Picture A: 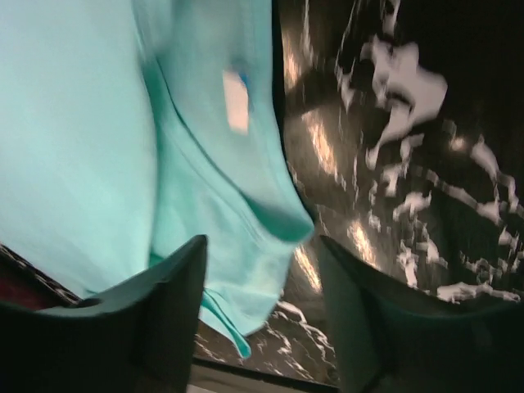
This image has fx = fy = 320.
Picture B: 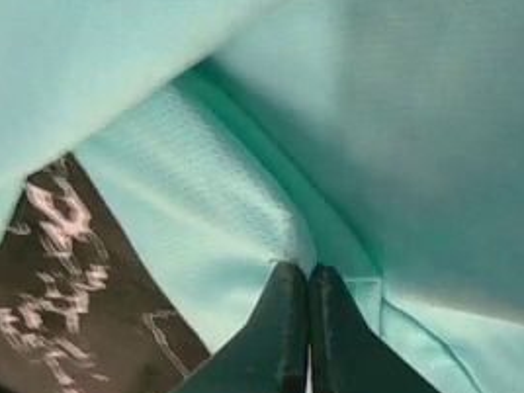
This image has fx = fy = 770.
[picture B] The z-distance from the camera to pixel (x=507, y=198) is 0.131 m.
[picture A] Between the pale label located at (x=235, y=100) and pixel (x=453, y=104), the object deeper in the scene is the pale label located at (x=235, y=100).
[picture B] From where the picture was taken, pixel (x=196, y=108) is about 0.150 m away.
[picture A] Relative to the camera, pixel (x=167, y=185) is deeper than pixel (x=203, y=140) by 0.039 m.
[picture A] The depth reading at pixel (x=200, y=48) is 0.152 m.
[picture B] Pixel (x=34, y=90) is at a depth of 0.163 m.
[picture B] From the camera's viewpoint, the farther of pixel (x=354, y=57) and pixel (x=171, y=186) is pixel (x=171, y=186).
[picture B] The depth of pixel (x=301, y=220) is 0.150 m.
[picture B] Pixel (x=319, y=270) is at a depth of 0.137 m.
